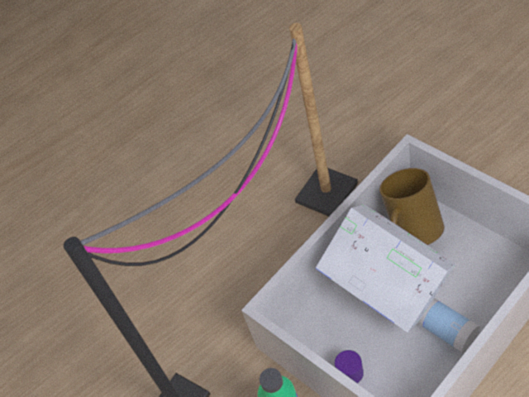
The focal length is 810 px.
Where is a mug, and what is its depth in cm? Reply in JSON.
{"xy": [414, 208], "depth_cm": 123.9}
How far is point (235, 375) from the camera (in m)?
1.237
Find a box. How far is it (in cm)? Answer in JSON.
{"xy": [384, 266], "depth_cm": 114.8}
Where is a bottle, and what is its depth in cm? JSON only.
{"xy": [450, 325], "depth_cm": 117.2}
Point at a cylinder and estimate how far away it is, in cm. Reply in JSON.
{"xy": [350, 365], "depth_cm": 116.9}
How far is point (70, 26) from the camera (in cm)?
182.3
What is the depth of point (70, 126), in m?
1.628
